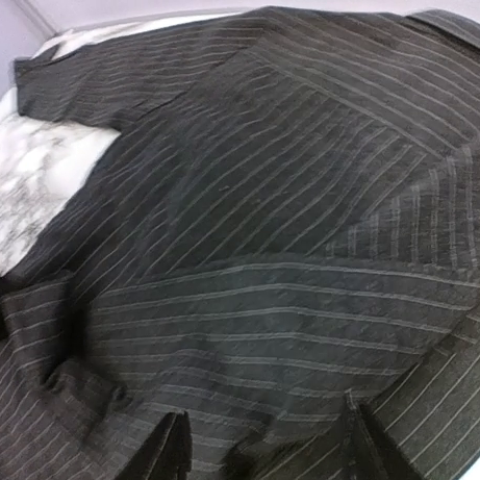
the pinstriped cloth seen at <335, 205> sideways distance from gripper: 51 millimetres right
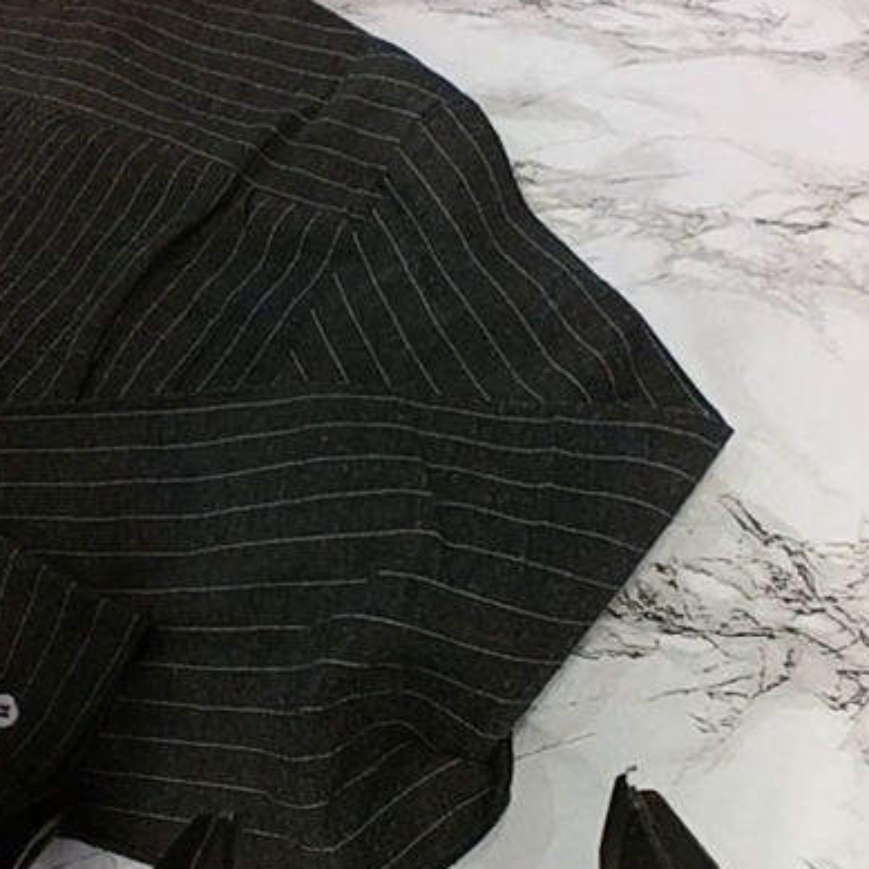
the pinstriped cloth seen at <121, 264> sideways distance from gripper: 105 millimetres left
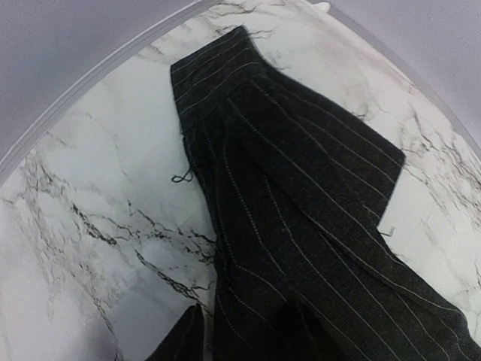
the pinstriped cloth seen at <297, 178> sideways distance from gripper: 23 millimetres right
